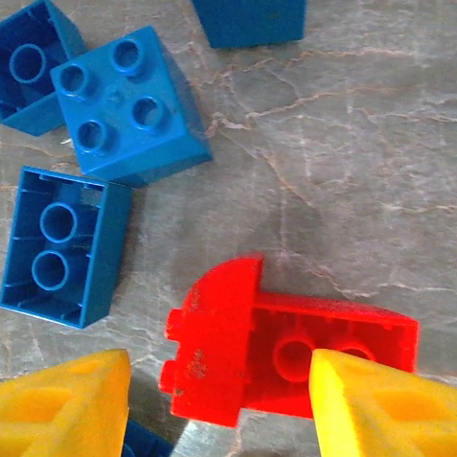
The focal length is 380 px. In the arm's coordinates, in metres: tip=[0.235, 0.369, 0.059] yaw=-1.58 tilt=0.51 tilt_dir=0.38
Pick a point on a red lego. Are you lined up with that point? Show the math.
Red lego: at (246, 339)
Going straight down, the gripper lands at: (227, 356)
Gap right in the image ≈ 0.005 m
Gap up in the image ≈ 0.005 m
Image right, in the arm's axes = (cos(yaw), sin(yaw)) = (cos(-1.58), sin(-1.58)) = (-0.009, -1.000)
Image up, in the arm's axes = (-sin(yaw), cos(yaw)) = (1.000, -0.009)
Move = gap right × image right + gap up × image up = 0.005 × (-0.009, -1.000) + 0.005 × (1.000, -0.009) = (0.005, -0.005) m
New position = tip + move = (0.235, 0.369) + (0.005, -0.005) = (0.240, 0.364) m
Length of the move = √(0.005² + (-0.005)²) = 0.007 m
Lined up (within 0.02 m)? 0.007 < 0.02, so yes
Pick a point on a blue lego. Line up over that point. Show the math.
Blue lego: at (65, 249)
Going straight down, the gripper lands at: (227, 356)
Gap right in the image ≈ -0.058 m
Gap up in the image ≈ 0.028 m
Image right, in the arm's axes = (cos(yaw), sin(yaw)) = (cos(-1.58), sin(-1.58)) = (-0.009, -1.000)
Image up, in the arm's axes = (-sin(yaw), cos(yaw)) = (1.000, -0.009)
Move = gap right × image right + gap up × image up = -0.058 × (-0.009, -1.000) + 0.028 × (1.000, -0.009) = (0.029, 0.058) m
New position = tip + move = (0.235, 0.369) + (0.029, 0.058) = (0.264, 0.427) m
Length of the move = √(0.029² + 0.058²) = 0.065 m
Lined up before the move (within 0.02 m)? 0.065 ≥ 0.02, so no
